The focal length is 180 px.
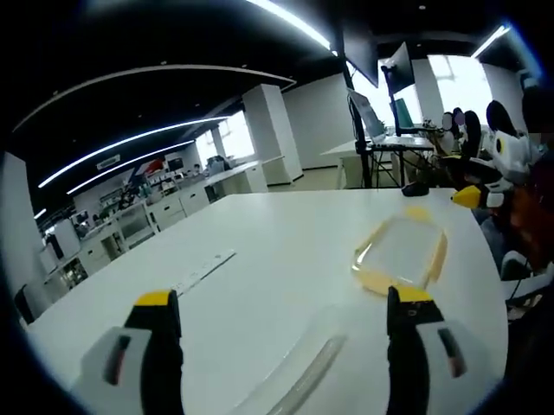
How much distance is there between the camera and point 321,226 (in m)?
0.465

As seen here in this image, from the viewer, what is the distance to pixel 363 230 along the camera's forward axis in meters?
0.386

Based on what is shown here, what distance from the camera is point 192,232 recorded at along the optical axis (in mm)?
686

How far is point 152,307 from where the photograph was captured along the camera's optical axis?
2.68 inches

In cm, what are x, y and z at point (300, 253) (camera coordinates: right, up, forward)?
(4.3, -9.9, 37.6)

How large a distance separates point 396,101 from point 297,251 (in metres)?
1.447

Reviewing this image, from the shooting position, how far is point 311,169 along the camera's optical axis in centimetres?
522.9

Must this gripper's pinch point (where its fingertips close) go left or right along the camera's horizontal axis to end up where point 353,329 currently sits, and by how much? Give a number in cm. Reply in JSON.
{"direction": "right", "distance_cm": 9.5}

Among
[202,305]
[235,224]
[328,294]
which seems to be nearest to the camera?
[328,294]

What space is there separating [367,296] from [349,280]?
0.048m

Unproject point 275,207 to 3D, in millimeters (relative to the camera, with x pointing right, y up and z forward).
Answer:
(-18, -1, 706)

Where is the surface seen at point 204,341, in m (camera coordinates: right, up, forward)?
(-0.115, -0.205, 0.202)

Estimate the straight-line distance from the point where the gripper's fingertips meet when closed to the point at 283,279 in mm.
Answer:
206

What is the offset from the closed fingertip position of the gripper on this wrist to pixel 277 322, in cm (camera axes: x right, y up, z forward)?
(-0.2, -11.6, 10.1)

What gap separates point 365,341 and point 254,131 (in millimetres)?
4754

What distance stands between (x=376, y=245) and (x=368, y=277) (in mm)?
95

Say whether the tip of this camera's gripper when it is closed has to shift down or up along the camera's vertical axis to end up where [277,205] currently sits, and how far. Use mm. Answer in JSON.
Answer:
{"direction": "up", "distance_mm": 56}

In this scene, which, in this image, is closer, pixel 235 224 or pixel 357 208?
pixel 357 208

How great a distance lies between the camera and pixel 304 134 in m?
4.862

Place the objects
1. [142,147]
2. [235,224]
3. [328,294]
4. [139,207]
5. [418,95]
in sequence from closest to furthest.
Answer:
[328,294] < [235,224] < [139,207] < [418,95] < [142,147]

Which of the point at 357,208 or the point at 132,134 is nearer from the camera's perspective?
the point at 357,208

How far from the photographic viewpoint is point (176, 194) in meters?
2.395

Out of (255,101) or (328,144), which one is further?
(328,144)

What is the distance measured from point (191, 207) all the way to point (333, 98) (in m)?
4.238

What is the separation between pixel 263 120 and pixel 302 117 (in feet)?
4.223

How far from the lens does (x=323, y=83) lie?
3.989 meters

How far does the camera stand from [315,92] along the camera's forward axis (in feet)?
13.790
